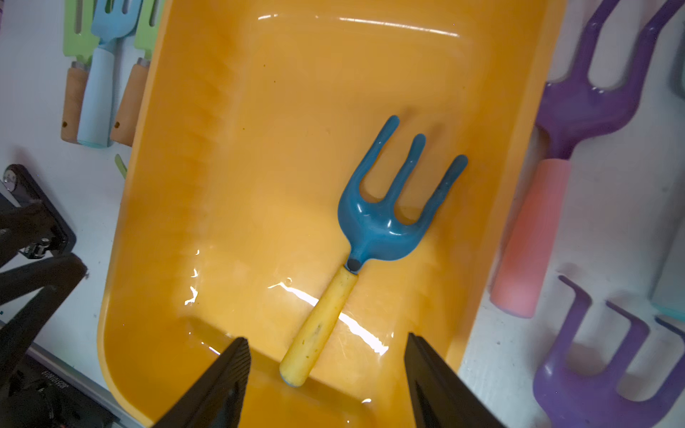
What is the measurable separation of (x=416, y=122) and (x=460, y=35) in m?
0.064

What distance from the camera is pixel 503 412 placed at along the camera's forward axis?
18.2cm

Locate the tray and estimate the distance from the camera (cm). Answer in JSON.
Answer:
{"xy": [222, 148], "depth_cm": 24.5}

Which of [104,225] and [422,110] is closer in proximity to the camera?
[422,110]

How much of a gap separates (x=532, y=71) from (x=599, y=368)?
19.5 cm

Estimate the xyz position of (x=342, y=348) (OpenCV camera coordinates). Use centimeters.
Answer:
(0.9, 11.1, 21.3)

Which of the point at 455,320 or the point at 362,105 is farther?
the point at 362,105

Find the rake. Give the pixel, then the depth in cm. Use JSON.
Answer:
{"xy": [389, 222], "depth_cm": 19.4}

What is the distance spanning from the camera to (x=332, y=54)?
0.217 meters

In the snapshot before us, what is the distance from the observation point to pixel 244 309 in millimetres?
237

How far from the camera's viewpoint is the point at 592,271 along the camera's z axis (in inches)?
6.69

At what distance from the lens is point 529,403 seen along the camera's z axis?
0.583 feet

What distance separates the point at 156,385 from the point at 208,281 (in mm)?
86

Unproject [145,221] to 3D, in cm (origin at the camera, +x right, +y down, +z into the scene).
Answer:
(-16.1, 0.6, 20.7)

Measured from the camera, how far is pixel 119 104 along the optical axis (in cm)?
28.6

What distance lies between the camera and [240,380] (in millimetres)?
86

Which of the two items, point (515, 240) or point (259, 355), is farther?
point (259, 355)

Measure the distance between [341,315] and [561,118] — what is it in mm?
217

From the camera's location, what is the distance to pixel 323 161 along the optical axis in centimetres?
21.8
